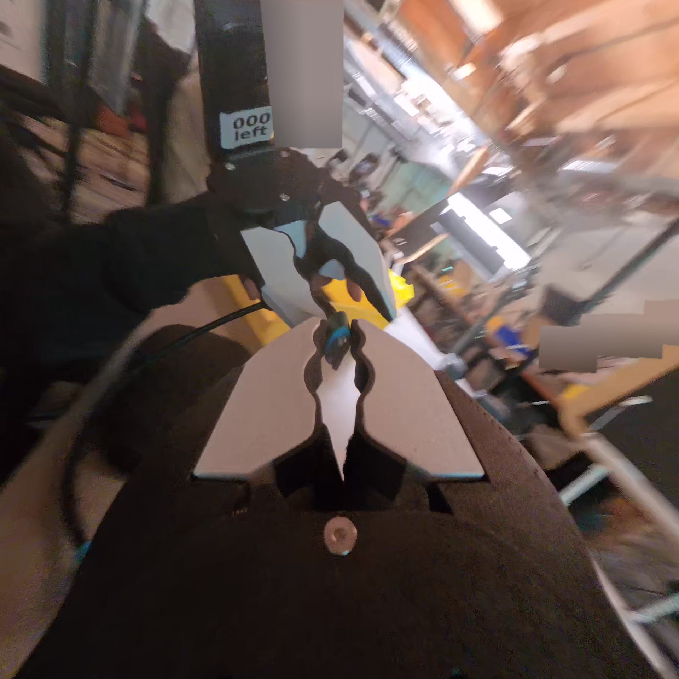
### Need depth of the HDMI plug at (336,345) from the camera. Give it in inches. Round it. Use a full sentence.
The distance between the lens and the HDMI plug at (336,345) is 5 inches.

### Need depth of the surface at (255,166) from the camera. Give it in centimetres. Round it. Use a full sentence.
In this image, the depth of the surface at (255,166) is roughly 19 centimetres.

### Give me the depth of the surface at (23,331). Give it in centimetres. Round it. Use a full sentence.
Looking through the camera, the surface at (23,331) is about 26 centimetres away.

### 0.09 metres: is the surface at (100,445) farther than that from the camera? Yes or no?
Yes

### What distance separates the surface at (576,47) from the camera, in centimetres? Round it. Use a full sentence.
Relative to the camera, the surface at (576,47) sits at a depth of 315 centimetres.

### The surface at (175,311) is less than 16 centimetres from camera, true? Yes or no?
No

